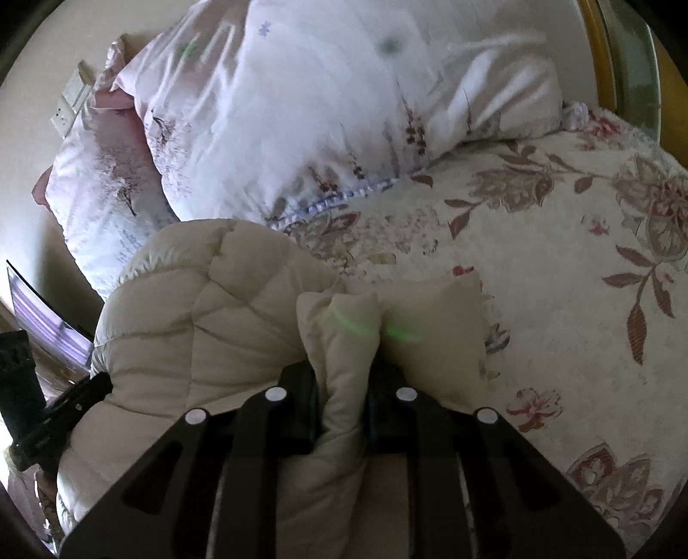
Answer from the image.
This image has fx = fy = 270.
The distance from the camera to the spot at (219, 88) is 0.198 m.
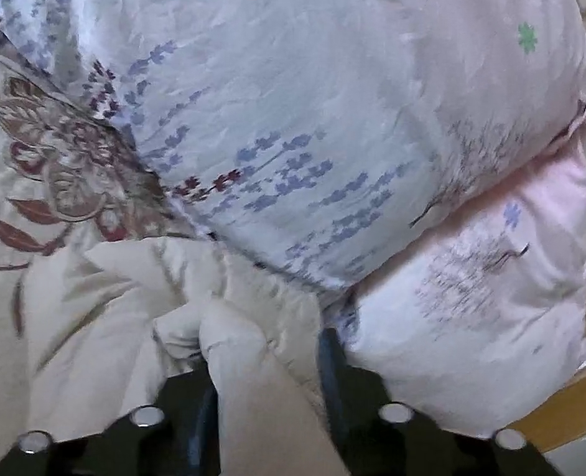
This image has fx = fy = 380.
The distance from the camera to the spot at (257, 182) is 0.246 m.
